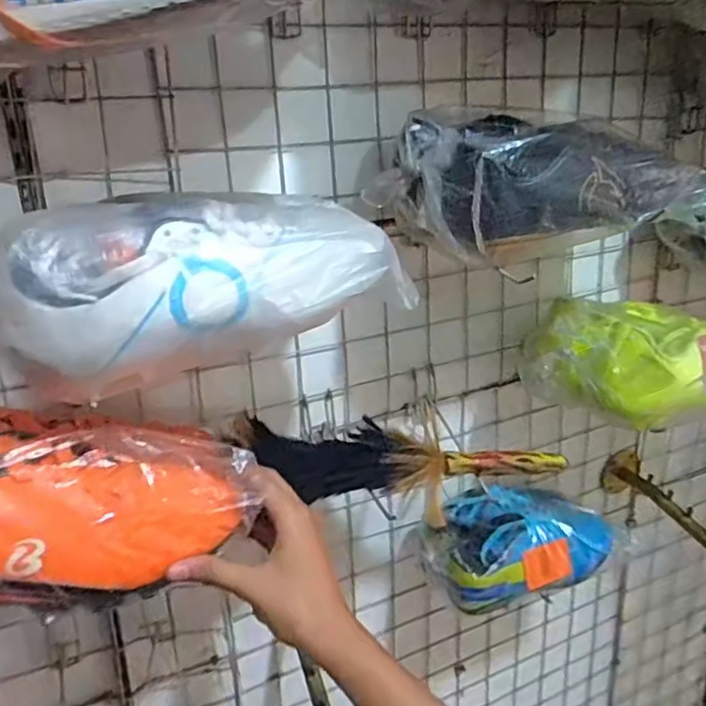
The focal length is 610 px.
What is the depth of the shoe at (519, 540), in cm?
68.7
